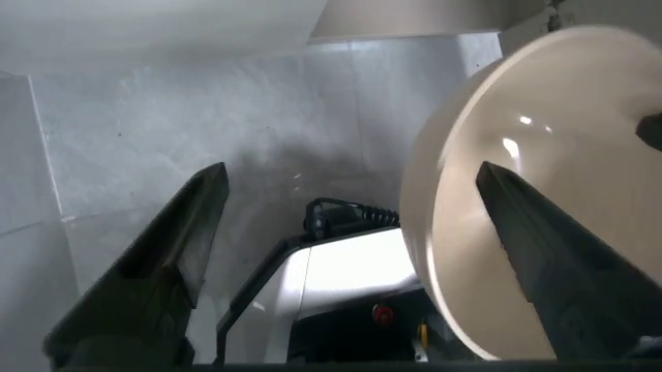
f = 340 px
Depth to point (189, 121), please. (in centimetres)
It's 63.4 cm away.
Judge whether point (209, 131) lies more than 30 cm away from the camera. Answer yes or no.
Yes.
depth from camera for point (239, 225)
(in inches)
It's 26.7 in away.
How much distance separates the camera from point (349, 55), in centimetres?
Roughly 69.1 cm.
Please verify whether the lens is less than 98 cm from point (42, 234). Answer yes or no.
Yes.
